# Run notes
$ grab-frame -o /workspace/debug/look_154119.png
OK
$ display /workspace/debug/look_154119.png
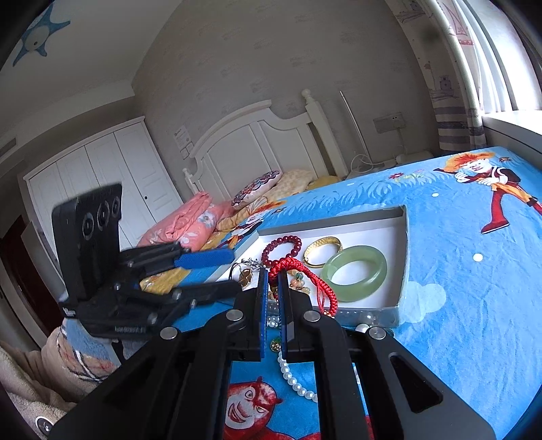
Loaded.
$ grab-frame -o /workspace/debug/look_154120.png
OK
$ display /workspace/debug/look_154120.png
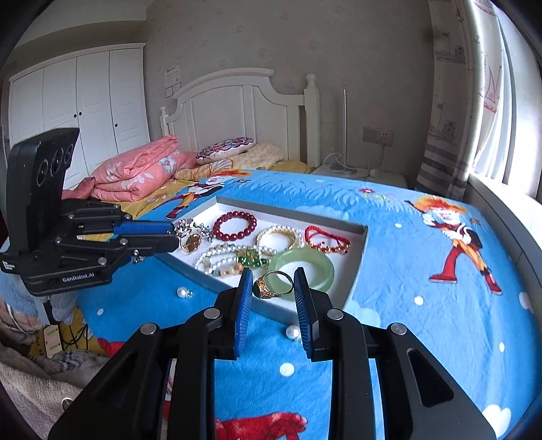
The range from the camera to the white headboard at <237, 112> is 132 cm.
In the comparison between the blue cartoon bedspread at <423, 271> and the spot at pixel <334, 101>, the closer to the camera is the blue cartoon bedspread at <423, 271>.
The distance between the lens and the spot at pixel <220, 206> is 41 cm.
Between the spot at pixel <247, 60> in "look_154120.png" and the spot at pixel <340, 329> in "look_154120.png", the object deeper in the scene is the spot at pixel <247, 60> in "look_154120.png".
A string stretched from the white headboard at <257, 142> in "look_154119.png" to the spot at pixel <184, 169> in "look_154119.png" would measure 103 cm.
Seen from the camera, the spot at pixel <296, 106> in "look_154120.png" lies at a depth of 112 cm.
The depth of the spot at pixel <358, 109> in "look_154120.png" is 98 cm.
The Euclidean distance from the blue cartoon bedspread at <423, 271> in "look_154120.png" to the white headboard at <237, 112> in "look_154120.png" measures 146 cm.
